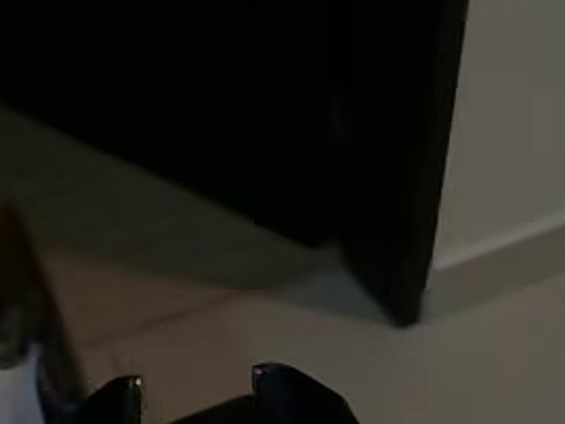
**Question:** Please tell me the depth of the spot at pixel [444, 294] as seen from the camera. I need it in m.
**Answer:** Approximately 1.080 m

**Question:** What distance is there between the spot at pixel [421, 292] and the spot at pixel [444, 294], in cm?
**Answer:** Approximately 3.8 cm

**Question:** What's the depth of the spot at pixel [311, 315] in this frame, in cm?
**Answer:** Approximately 110.3 cm

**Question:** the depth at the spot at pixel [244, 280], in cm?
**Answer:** Approximately 115.7 cm

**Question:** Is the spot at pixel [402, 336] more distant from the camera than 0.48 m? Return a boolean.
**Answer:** True

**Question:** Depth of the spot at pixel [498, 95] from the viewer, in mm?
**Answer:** Approximately 944 mm

